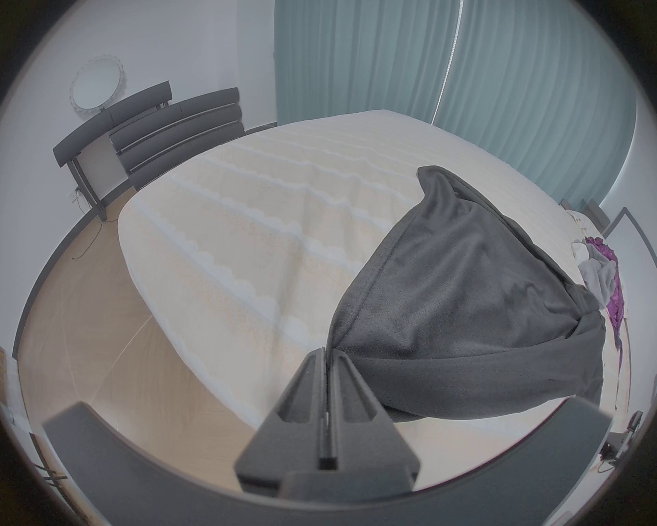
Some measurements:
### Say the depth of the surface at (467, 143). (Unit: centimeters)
73.2 cm.

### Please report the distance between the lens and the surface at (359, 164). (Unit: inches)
11.6 in.

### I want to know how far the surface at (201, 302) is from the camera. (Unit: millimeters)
132 mm.

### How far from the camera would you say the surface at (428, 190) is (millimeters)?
249 mm.

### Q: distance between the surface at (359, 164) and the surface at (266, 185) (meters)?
0.171 m.

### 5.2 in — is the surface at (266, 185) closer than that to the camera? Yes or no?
No.

